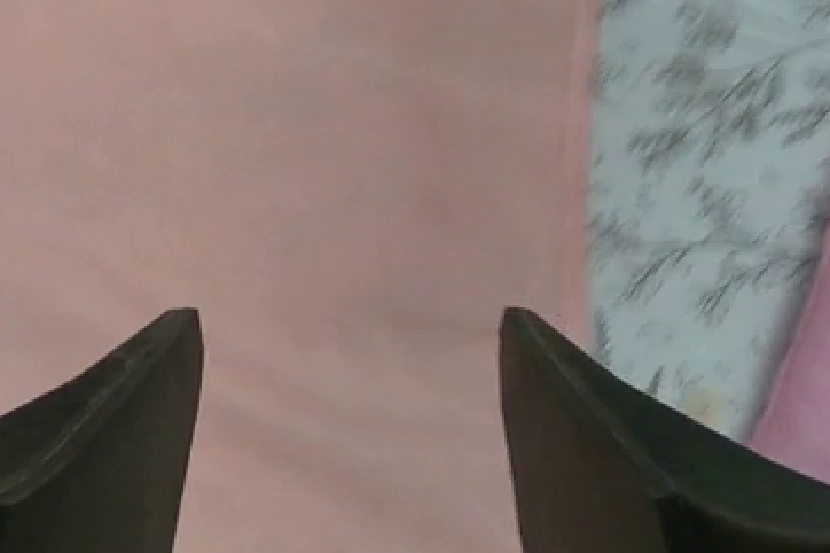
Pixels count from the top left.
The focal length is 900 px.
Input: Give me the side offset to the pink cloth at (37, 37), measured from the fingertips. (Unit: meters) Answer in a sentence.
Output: Measured left/right from the fingertips, the pink cloth at (37, 37) sits 0.113 m to the left.
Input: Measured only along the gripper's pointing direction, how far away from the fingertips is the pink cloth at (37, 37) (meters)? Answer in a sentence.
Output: Depth-wise, along the approach, the pink cloth at (37, 37) lies in front of the fingers by 0.172 m.
